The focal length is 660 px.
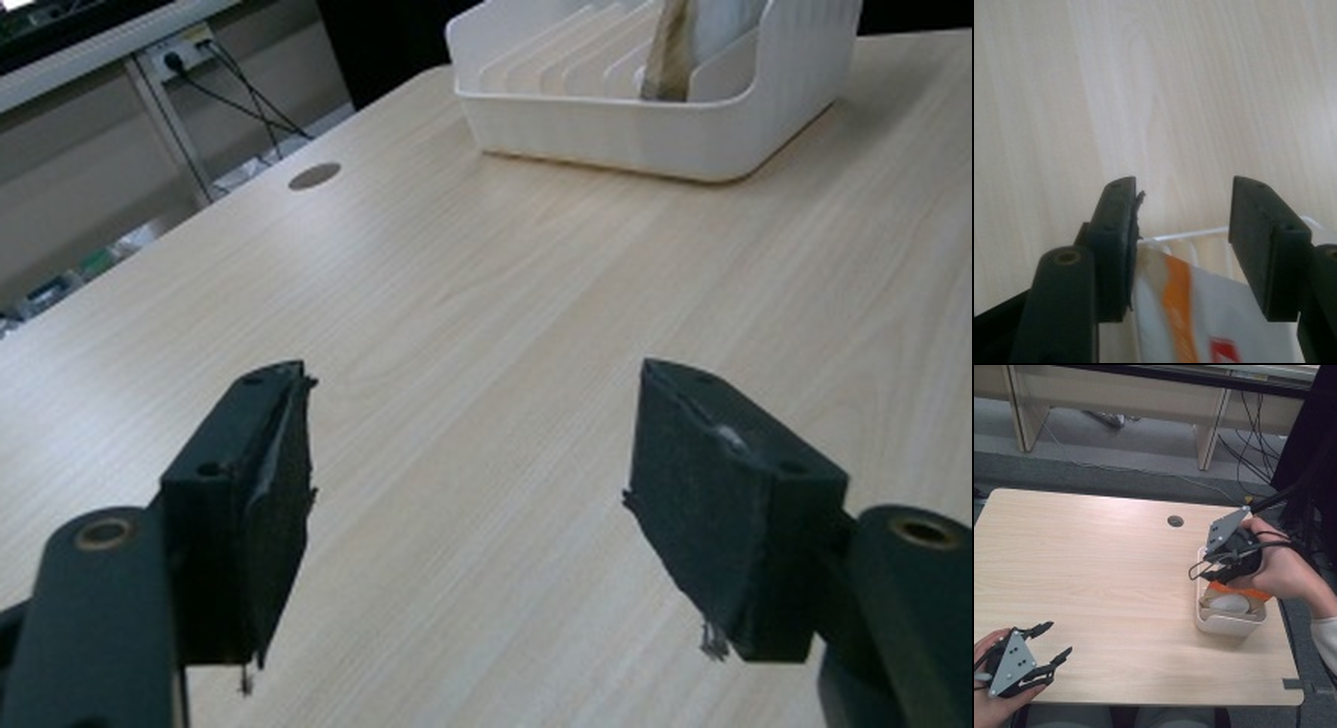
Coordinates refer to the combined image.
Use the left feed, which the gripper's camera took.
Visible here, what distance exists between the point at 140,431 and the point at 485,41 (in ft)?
1.174

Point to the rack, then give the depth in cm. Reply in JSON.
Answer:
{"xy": [629, 107], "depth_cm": 37.9}

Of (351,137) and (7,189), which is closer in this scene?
(351,137)

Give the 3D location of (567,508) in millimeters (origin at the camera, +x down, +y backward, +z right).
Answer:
(51, -239, 28)

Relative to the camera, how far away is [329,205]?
0.513 metres

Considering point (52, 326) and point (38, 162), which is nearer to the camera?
point (52, 326)

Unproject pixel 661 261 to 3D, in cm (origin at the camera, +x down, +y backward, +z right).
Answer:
(-5.1, -34.2, 8.7)

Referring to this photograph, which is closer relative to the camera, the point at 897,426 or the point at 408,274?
the point at 897,426

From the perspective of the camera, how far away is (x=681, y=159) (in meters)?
0.382

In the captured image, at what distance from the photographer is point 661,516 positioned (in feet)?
0.322

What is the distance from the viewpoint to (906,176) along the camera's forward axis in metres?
0.347

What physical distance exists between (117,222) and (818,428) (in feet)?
4.991

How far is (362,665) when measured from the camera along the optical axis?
20.9 centimetres

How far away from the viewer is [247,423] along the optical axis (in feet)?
0.266

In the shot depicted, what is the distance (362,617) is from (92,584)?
17.7 centimetres

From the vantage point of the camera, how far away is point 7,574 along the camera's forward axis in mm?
274

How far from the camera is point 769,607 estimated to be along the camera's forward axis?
0.252 ft

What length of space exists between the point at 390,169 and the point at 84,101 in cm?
111.5
